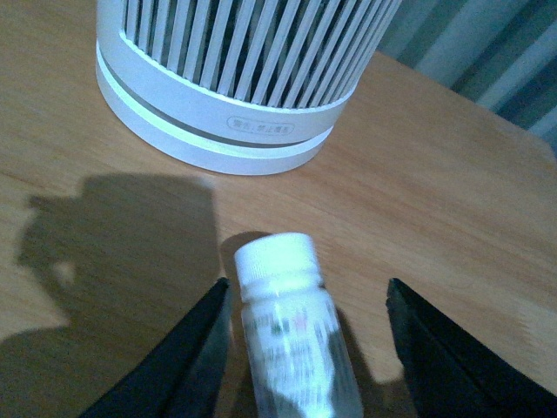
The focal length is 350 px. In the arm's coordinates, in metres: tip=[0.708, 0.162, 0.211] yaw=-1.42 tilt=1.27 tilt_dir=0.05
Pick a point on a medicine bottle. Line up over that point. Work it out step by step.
Medicine bottle: pixel (291, 340)
Going straight down, the gripper lands at: (285, 315)
Gap right in the picture ≈ 0.002 m
Gap up in the picture ≈ -0.006 m
Picture right, in the arm's axes = (cos(yaw), sin(yaw)) = (cos(-1.42), sin(-1.42)) = (0.150, -0.989)
Picture up, in the arm's axes = (-sin(yaw), cos(yaw)) = (0.989, 0.150)
Move = gap right * picture right + gap up * picture up = 0.002 * (0.150, -0.989) + (-0.006) * (0.989, 0.150) = (-0.006, -0.003) m
Target = tip + move = (0.708, 0.162) + (-0.006, -0.003) = (0.702, 0.159) m
Length of the move = sqrt((-0.006)^2 + (-0.003)^2) = 0.007 m
Lined up to begin with (within 0.02 m)? 0.007 < 0.02, so yes
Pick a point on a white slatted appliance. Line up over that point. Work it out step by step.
White slatted appliance: pixel (244, 78)
Going straight down, the gripper lands at: (285, 315)
Gap right in the picture ≈ -0.029 m
Gap up in the picture ≈ 0.095 m
Picture right, in the arm's axes = (cos(yaw), sin(yaw)) = (cos(-1.42), sin(-1.42)) = (0.150, -0.989)
Picture up, in the arm's axes = (-sin(yaw), cos(yaw)) = (0.989, 0.150)
Move = gap right * picture right + gap up * picture up = -0.029 * (0.150, -0.989) + 0.095 * (0.989, 0.150) = (0.090, 0.043) m
Target = tip + move = (0.708, 0.162) + (0.090, 0.043) = (0.798, 0.205) m
Length of the move = sqrt(0.090^2 + 0.043^2) = 0.100 m
Lined up to begin with (within 0.02 m)? 0.100 >= 0.02, so no
